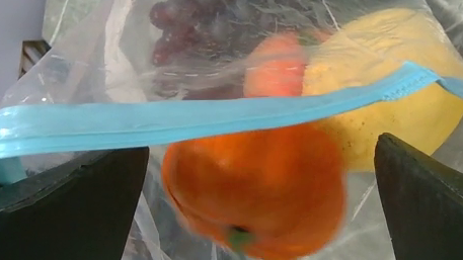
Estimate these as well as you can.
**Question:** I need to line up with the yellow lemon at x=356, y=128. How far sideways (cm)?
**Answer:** 4cm to the right

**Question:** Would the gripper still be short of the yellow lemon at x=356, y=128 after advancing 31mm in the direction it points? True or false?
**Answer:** false

